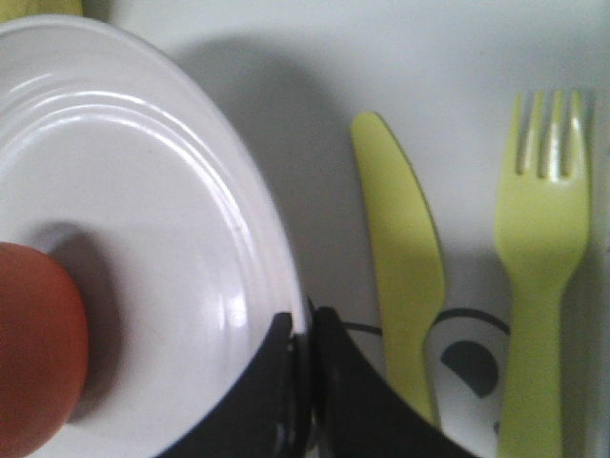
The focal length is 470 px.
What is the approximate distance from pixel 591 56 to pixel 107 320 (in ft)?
0.58

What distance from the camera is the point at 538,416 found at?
13.2cm

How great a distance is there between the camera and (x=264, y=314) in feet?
0.45

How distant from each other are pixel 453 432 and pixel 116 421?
111 millimetres

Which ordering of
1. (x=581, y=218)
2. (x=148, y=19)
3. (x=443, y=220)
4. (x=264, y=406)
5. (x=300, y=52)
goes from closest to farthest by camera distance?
(x=264, y=406) → (x=581, y=218) → (x=443, y=220) → (x=300, y=52) → (x=148, y=19)

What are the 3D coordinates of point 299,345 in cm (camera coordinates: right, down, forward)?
(-0.1, 2.7, 9.9)

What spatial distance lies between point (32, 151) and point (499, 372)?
0.17 metres

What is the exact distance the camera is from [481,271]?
15.0 cm

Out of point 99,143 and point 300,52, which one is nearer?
point 99,143

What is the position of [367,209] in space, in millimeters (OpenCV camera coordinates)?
(23, -3, 168)

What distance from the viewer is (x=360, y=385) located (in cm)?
7.9

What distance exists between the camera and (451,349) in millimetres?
150

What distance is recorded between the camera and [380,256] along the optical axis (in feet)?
0.54

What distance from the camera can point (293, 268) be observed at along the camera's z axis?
11.8 centimetres

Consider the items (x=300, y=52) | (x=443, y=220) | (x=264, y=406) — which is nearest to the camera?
(x=264, y=406)

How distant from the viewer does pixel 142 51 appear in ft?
0.44

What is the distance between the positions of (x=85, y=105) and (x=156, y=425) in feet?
0.36

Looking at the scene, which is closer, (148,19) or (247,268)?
(247,268)

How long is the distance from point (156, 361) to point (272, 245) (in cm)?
6.1

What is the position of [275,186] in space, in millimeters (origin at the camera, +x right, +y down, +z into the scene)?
(-11, -13, 189)

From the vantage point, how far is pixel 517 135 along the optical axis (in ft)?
0.49

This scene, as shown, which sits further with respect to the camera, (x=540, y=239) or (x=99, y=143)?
(x=99, y=143)

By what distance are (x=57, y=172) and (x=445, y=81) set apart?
0.14 metres
